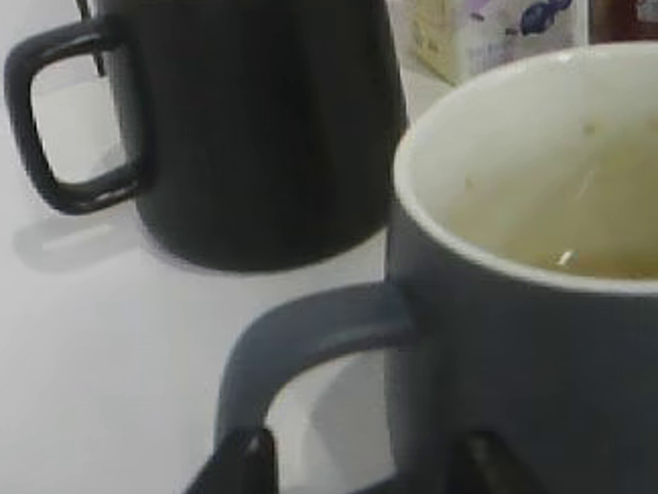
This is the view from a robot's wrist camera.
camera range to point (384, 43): 289 millimeters
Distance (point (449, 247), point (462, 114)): 49 millimeters
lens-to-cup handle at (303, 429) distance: 235 millimeters
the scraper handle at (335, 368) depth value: Not found
